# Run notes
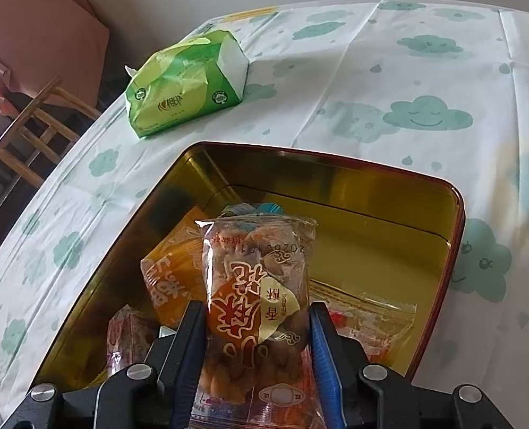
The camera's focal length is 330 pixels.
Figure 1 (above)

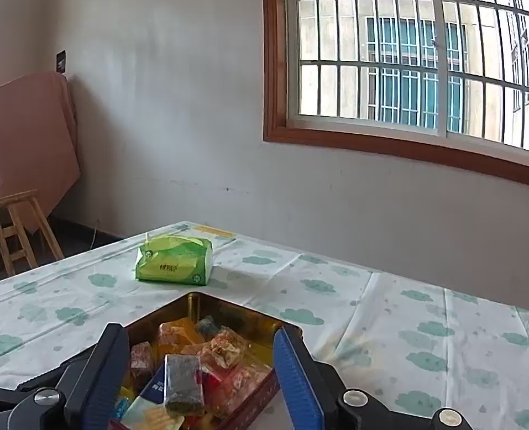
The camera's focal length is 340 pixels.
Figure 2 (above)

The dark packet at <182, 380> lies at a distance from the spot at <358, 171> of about 47.2 inches.
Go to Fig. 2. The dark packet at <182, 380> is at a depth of 11.3 inches.
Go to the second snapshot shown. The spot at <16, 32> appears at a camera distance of 81.2 inches.
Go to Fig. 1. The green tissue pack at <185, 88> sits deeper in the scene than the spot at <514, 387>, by 8.2 inches.
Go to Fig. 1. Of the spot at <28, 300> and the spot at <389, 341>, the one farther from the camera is the spot at <28, 300>.
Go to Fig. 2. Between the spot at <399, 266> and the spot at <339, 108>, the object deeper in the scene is the spot at <339, 108>.
